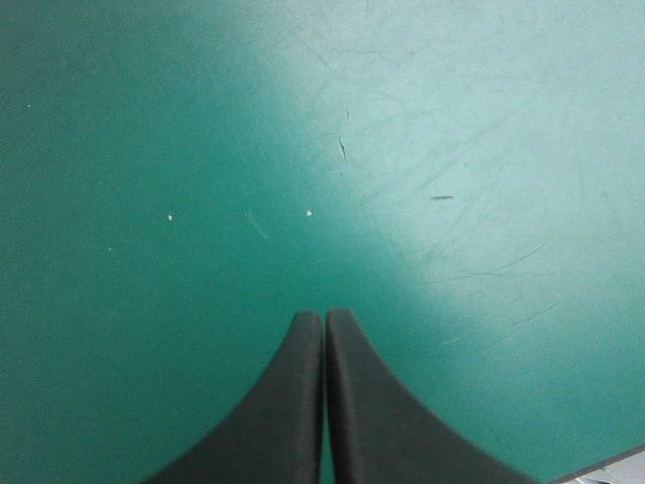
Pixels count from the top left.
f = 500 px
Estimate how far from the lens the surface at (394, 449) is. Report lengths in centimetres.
6.5 cm
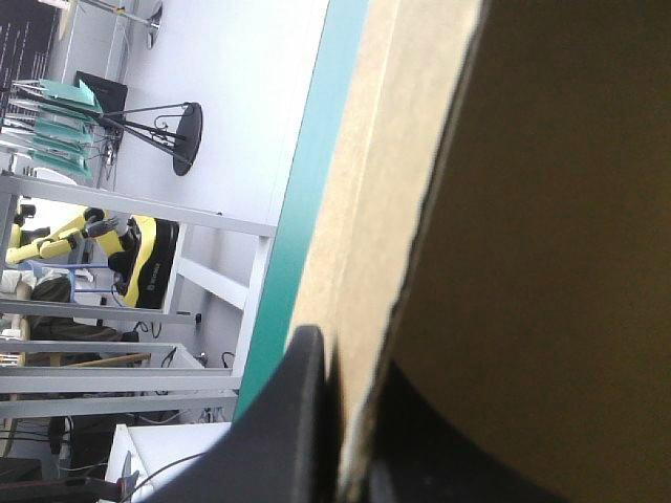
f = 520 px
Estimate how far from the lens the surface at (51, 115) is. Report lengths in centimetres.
318.1 cm
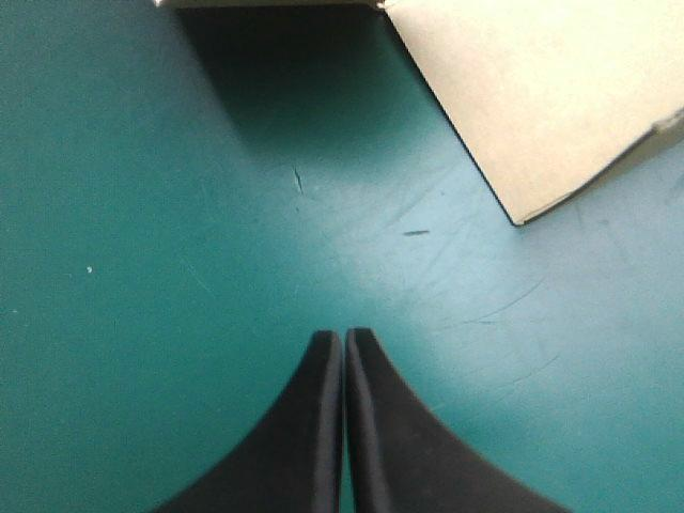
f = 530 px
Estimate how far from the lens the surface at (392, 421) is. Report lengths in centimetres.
7.9 cm
